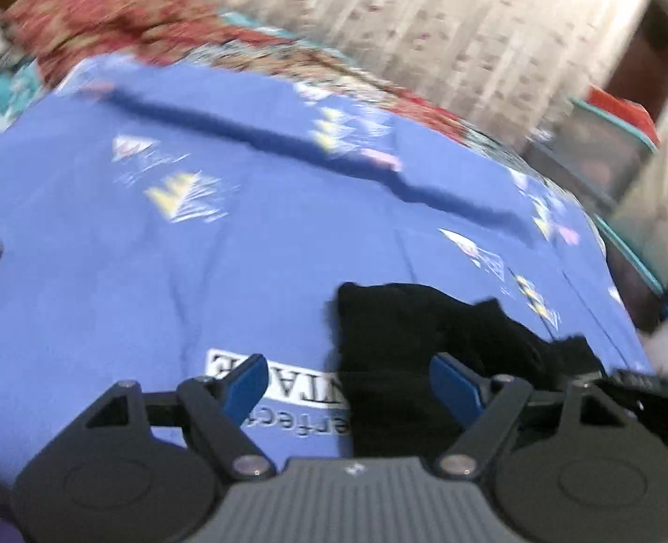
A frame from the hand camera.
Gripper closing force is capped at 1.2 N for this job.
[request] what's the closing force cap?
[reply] 1.2 N
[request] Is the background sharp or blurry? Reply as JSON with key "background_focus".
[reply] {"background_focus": "blurry"}
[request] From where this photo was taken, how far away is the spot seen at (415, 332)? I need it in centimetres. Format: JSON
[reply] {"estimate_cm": 31.1}
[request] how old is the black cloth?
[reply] Can't tell its age from a photo.
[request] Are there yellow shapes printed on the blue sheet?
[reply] Yes, it has some yellow triangular shapes on it.
